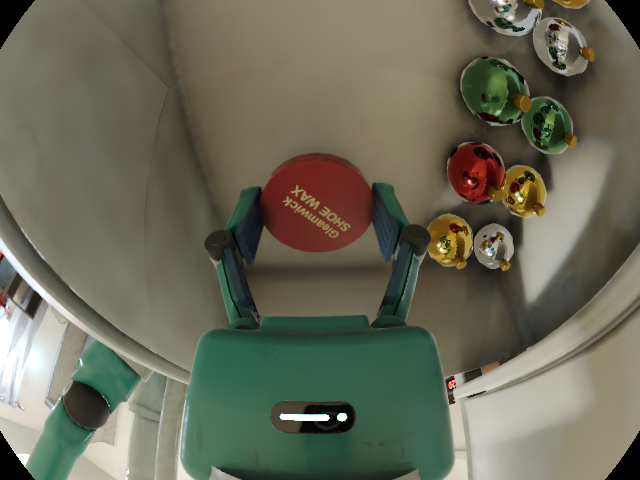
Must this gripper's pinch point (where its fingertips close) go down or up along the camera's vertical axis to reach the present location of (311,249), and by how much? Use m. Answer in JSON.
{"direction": "down", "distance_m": 0.026}

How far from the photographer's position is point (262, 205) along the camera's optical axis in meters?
0.128

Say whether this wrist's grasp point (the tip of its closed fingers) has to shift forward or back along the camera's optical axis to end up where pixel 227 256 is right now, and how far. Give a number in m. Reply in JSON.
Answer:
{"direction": "back", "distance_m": 0.042}

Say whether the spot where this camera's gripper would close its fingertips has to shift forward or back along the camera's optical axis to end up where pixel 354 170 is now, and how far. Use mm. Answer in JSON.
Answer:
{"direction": "back", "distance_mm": 19}

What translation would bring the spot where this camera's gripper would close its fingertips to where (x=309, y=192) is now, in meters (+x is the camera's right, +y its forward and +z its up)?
(-0.004, -0.012, 0.007)

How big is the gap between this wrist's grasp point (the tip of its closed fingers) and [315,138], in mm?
69

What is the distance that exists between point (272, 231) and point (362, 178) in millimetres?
66

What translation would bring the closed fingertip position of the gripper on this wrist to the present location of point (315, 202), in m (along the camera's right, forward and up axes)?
(-0.001, -0.007, 0.002)

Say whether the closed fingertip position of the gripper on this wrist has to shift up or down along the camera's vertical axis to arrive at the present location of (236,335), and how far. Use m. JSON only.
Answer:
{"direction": "down", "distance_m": 0.046}

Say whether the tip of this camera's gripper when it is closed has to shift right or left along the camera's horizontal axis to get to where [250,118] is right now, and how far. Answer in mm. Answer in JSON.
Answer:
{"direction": "left", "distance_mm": 53}

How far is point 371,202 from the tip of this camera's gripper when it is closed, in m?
0.033

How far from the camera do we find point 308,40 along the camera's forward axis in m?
0.111

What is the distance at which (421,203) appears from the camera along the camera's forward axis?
21.1cm

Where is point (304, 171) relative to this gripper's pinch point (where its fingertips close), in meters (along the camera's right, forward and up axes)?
(-0.006, -0.022, 0.016)

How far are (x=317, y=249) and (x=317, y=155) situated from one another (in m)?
0.066

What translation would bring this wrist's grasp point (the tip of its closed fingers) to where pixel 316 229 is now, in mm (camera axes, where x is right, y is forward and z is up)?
(0, 7, -13)

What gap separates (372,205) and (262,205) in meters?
0.065

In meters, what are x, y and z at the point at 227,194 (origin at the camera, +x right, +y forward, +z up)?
(-0.090, 0.203, 0.044)

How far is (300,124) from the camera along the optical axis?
0.158 meters

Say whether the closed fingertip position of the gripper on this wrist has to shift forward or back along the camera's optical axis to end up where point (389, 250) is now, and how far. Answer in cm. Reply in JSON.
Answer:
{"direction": "back", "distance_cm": 2.3}
